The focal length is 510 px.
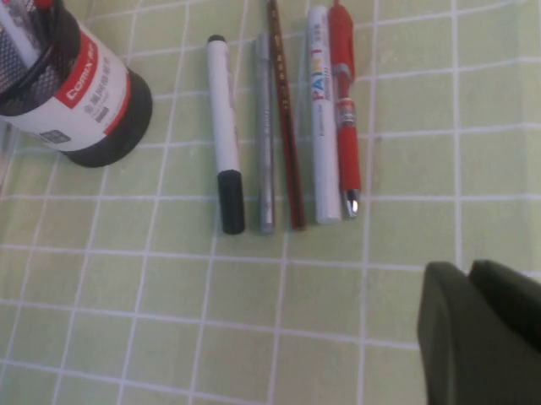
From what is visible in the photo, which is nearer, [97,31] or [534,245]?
[534,245]

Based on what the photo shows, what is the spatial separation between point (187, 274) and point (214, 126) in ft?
0.331

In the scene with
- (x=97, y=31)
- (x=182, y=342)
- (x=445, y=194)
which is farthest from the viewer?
(x=97, y=31)

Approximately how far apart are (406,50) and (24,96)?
0.232 m

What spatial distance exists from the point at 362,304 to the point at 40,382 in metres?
0.218

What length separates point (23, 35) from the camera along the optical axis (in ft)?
0.979

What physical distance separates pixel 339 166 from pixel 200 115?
0.383 ft

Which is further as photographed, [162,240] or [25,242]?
[25,242]

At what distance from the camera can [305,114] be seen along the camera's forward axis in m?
0.334

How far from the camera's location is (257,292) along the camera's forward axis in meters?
0.305

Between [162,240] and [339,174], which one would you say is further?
[162,240]

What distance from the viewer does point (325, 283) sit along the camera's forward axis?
0.953 ft

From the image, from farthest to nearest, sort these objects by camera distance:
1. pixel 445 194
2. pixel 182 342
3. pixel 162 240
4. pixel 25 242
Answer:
1. pixel 25 242
2. pixel 162 240
3. pixel 182 342
4. pixel 445 194

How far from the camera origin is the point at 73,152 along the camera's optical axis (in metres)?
0.358

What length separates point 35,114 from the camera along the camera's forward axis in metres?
0.313

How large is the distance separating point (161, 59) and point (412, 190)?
0.725ft

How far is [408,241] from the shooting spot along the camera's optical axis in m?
0.283

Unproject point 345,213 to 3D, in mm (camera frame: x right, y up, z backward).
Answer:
(48, -3, -302)

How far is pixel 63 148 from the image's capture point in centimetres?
35.3

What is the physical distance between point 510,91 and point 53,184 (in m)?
0.320

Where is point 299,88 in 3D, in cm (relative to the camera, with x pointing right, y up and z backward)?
(2.4, 8.1, -34.2)

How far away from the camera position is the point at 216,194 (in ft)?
1.111

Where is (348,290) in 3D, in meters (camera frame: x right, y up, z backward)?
(0.048, -0.046, -0.286)
